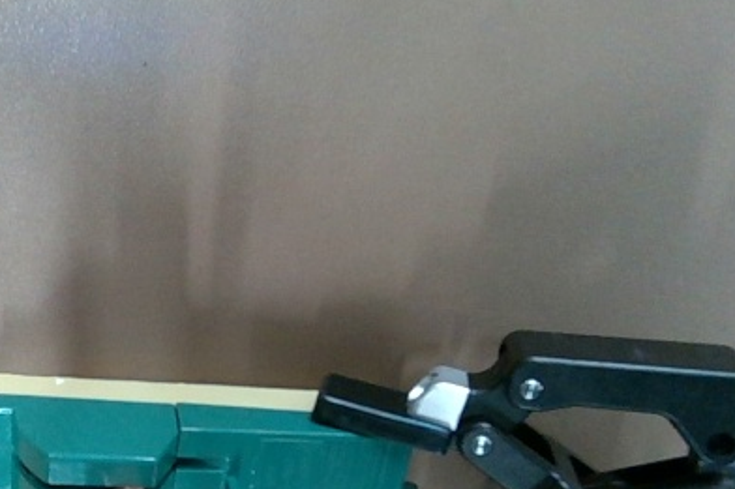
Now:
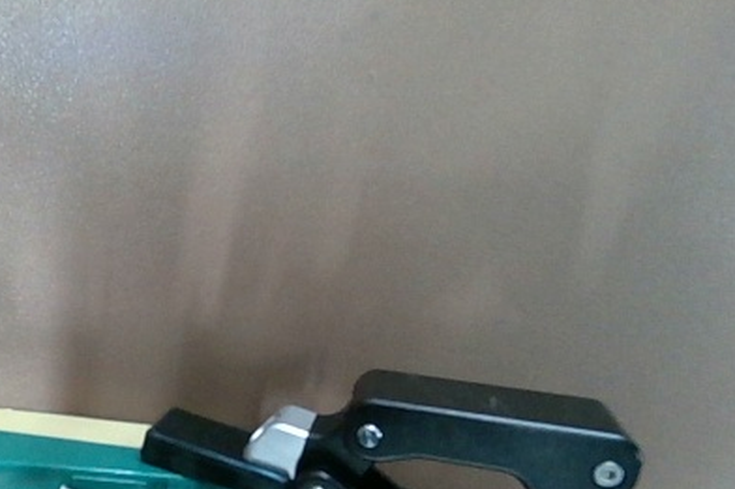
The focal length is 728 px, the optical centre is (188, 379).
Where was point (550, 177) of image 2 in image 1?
[666, 141]
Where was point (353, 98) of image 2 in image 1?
[488, 83]
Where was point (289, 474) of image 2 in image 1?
[451, 427]
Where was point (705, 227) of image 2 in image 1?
out of view
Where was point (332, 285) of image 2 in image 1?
[468, 254]
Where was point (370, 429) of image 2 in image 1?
[531, 383]
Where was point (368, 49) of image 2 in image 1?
[502, 37]
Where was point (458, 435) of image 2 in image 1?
[613, 383]
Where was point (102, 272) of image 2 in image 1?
[263, 256]
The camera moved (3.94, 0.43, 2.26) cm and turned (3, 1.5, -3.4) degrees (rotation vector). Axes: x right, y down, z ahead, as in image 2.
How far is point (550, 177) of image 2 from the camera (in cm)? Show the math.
Match in image 1: (666, 141)
Lens distortion: small
Corrected for the turn = (666, 141) rotated by (-3, -1.5, 3.4) degrees = (644, 213)
Parallax in x = 644 − 550 = 94 px
Pixels from centre = 644 − 188 = 456 px
Depth = (focal length × move right − pixels from centre × move ahead) ÷ parallax = (728 × 3.94 − 456 × 2.26) ÷ 94 = (2868.32 − 1030.56) ÷ 94 = 1837.76 ÷ 94 = 19.6 cm
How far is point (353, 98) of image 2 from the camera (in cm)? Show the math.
Match in image 1: (488, 83)
Lens distortion: small
Corrected for the turn = (488, 83) rotated by (-3, -1.5, 3.4) degrees = (476, 146)
Parallax in x = 476 − 353 = 123 px
Pixels from centre = 476 − 188 = 288 px
Depth = (focal length × move right − pixels from centre × move ahead) ÷ parallax = (728 × 3.94 − 288 × 2.26) ÷ 123 = (2868.32 − 650.88) ÷ 123 = 2217.44 ÷ 123 = 18.0 cm
